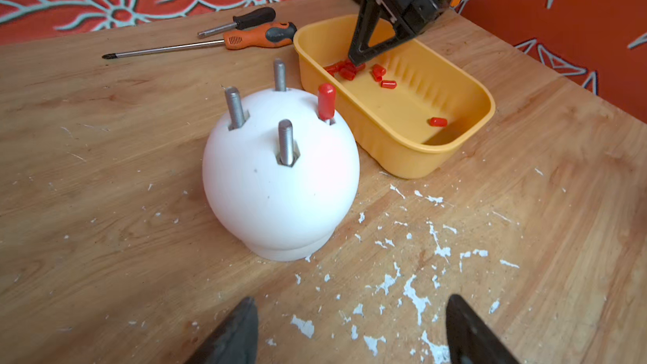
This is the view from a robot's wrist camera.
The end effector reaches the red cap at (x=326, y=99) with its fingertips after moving 1 inch to the left, 2 inches up and 4 inches forward.
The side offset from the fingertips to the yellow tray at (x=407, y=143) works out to 2 inches to the right.
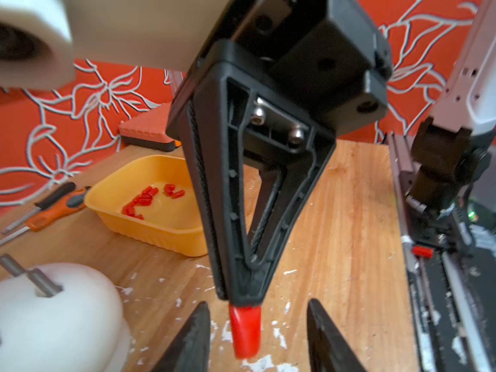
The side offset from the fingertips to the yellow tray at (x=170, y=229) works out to 4 inches to the left.
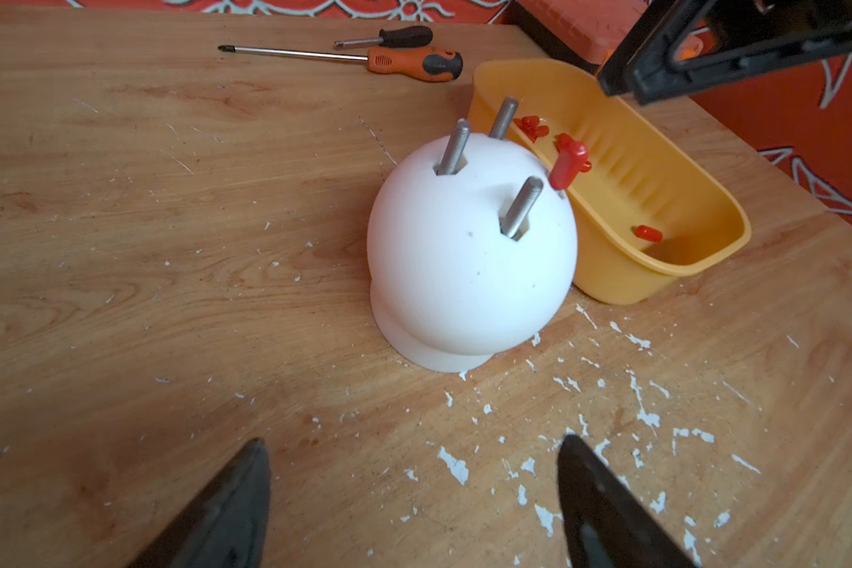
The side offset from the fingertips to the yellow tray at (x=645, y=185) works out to 9 inches to the right.
